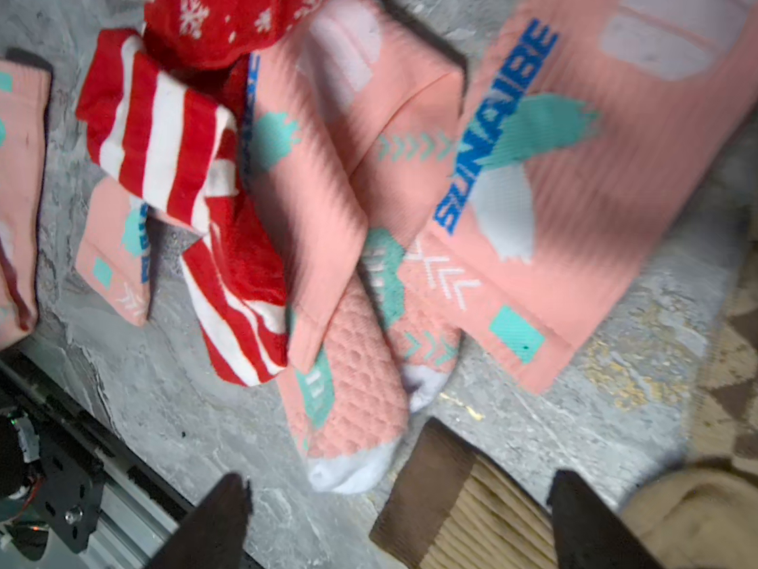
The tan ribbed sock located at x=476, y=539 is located 15 cm from the end effector's fingertips.
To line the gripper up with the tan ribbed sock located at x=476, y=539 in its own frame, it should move 3 cm right and 13 cm down.
